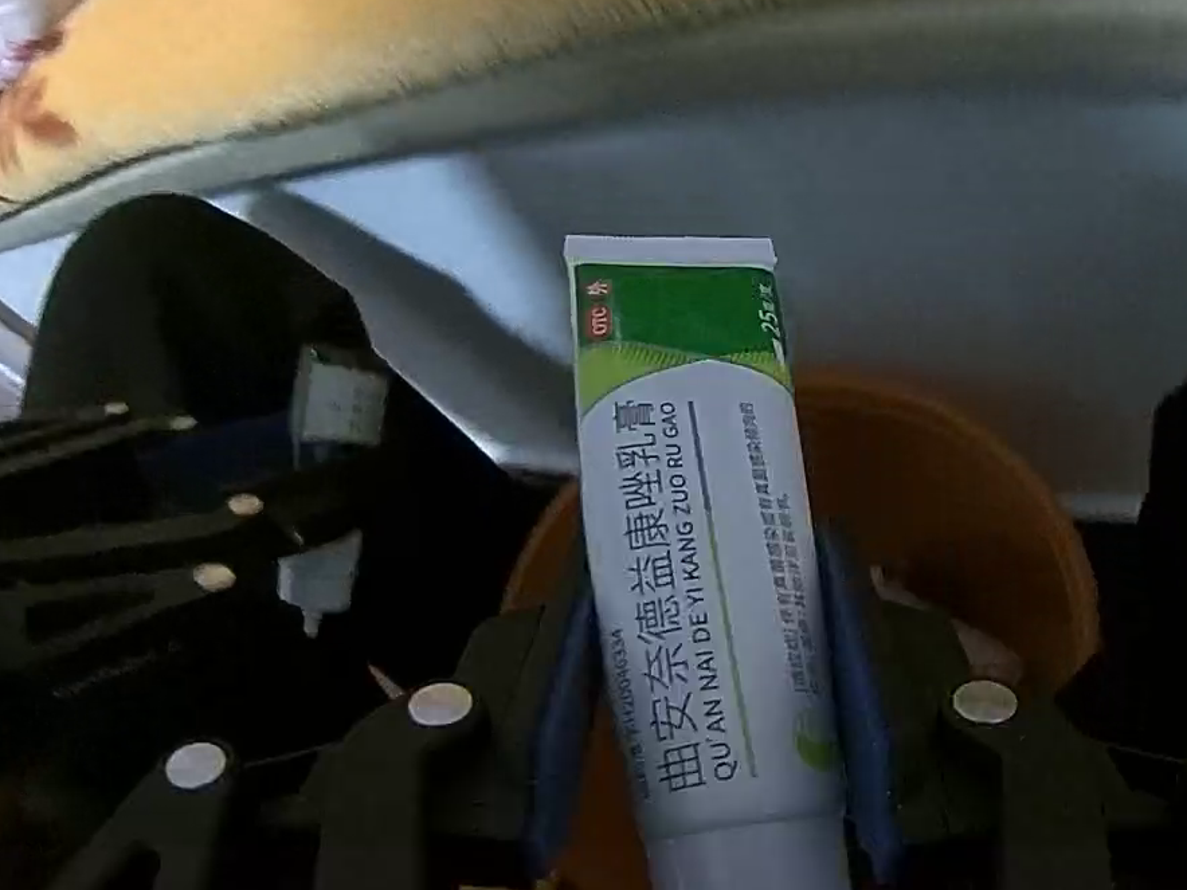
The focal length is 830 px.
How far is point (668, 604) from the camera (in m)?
0.104
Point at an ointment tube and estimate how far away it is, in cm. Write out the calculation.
Position in the image: (709, 587)
Edges: (595, 596), (819, 566)
Span in pixels = √((819 - 595)² + (596 - 566)²) = 226 px
Physical span ≈ 3.0 cm
Distance from the camera = focal length · physical span / span in pixels = 830 · 3.0 / 226 = 11.0 cm
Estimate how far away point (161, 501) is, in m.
0.172
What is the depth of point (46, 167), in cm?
29.6
